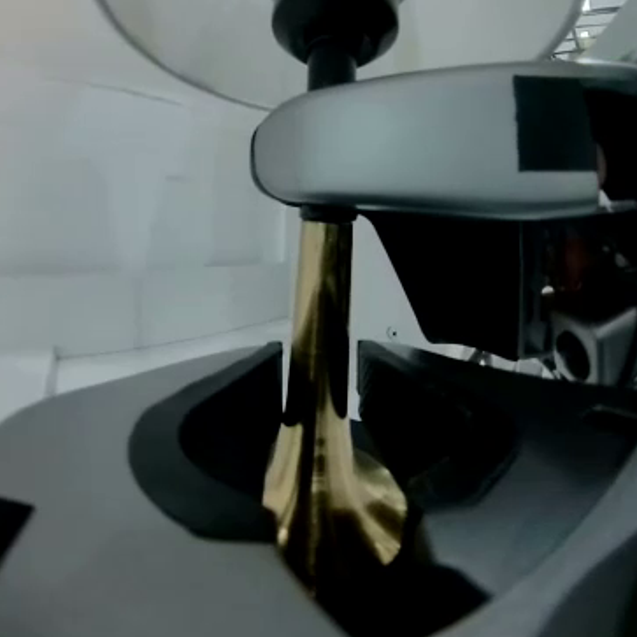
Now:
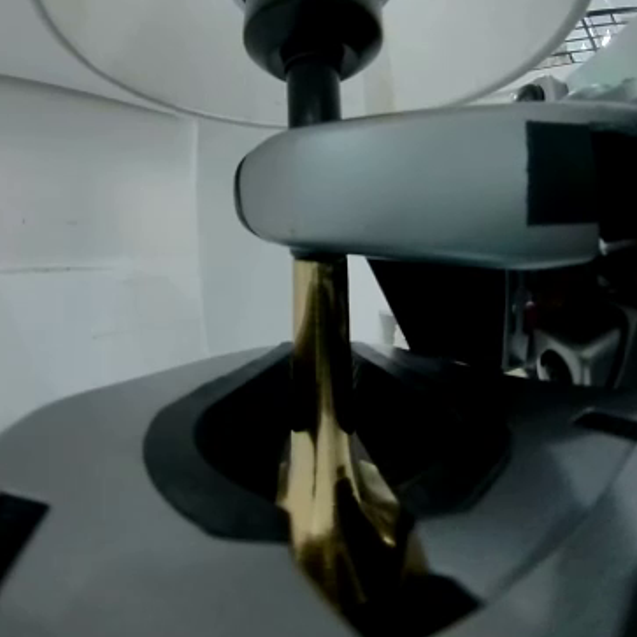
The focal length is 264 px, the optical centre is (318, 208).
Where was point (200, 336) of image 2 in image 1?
[277, 210]
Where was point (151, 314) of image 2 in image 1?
[231, 169]
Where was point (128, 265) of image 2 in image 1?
[217, 112]
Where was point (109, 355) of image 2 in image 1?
[177, 200]
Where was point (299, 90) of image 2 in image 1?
on the gripper
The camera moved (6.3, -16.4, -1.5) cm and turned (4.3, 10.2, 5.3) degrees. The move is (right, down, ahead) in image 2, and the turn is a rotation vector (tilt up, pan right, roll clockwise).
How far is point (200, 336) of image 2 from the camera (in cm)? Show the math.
Same point in image 1: (277, 210)
Lens distortion: too large to triangulate
Depth ≈ 37.5 cm
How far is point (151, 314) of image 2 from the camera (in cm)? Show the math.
Same point in image 1: (231, 169)
Lens distortion: too large to triangulate
Depth ≈ 32.3 cm
